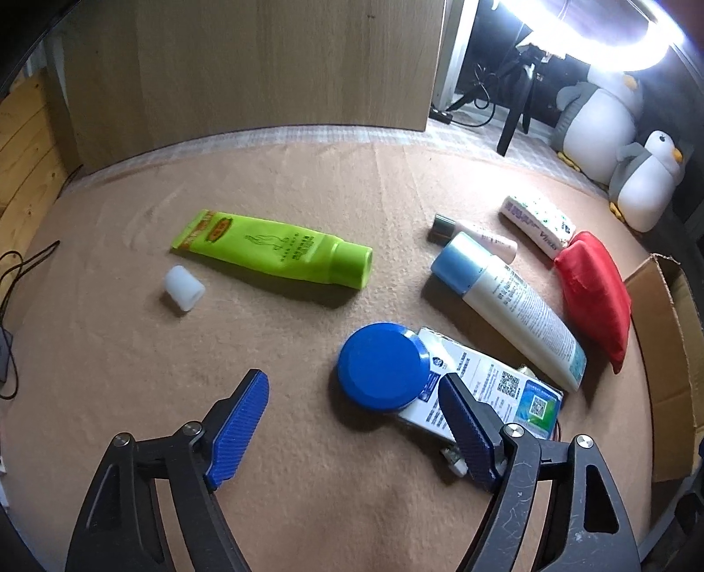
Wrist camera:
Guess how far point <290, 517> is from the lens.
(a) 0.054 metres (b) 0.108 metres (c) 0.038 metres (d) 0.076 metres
b
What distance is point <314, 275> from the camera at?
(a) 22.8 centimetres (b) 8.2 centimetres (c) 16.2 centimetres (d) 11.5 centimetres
c
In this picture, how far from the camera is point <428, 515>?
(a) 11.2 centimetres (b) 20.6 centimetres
a
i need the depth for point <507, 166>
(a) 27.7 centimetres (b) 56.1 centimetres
a
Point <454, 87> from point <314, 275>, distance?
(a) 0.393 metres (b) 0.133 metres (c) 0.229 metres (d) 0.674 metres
a
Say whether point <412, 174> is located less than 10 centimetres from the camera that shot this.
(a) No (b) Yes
a
